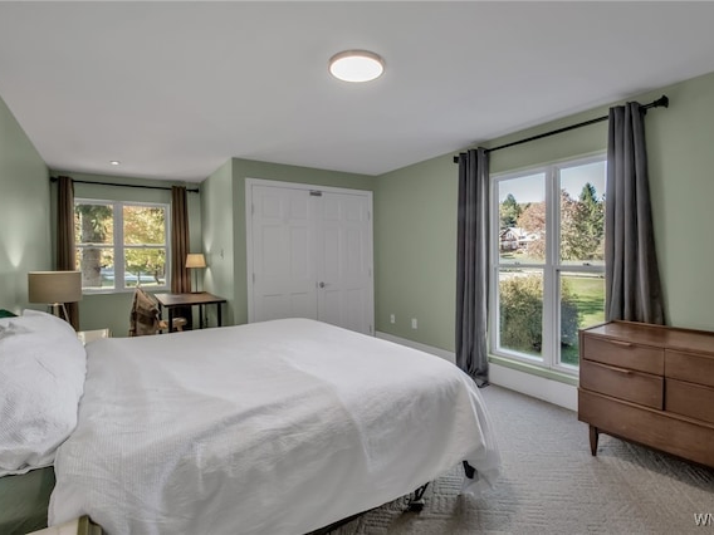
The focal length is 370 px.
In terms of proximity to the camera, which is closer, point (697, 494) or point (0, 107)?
point (697, 494)

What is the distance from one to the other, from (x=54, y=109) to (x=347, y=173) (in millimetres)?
3164

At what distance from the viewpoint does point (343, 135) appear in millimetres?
3566

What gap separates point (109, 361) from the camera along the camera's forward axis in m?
2.23

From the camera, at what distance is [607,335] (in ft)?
7.54

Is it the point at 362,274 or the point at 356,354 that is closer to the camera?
the point at 356,354

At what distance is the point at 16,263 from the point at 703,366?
15.8 feet

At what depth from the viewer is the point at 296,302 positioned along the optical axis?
4.81m

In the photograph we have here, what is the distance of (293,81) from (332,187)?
262 cm

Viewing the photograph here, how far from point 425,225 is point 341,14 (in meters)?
3.04

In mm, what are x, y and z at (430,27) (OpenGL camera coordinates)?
(370, 1201, -1852)

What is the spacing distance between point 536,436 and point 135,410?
257 cm

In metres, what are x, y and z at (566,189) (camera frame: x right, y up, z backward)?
(1.84, 0.69, -3.22)

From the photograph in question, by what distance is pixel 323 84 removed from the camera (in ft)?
8.18

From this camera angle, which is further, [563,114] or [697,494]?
[563,114]

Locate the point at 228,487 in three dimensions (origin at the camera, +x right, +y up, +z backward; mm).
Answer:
(-439, -756, -1290)

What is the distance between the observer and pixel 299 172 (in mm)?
4804

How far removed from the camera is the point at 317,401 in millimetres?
1628

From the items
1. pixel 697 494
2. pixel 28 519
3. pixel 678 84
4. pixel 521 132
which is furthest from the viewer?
pixel 521 132

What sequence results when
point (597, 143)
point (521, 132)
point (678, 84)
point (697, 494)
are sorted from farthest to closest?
point (521, 132) → point (597, 143) → point (678, 84) → point (697, 494)

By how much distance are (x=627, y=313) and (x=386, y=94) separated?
7.69 feet

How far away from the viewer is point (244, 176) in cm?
442

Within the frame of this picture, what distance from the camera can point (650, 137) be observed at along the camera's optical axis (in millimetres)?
2607
